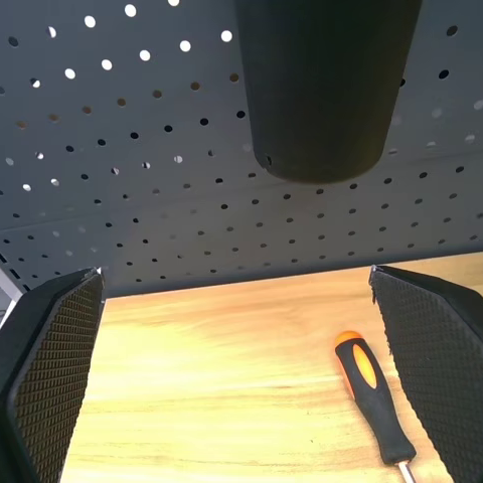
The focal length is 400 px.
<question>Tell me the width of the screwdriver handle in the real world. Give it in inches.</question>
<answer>0.9 inches</answer>
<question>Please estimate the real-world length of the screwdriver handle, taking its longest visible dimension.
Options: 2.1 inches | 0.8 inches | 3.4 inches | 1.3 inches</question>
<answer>3.4 inches</answer>
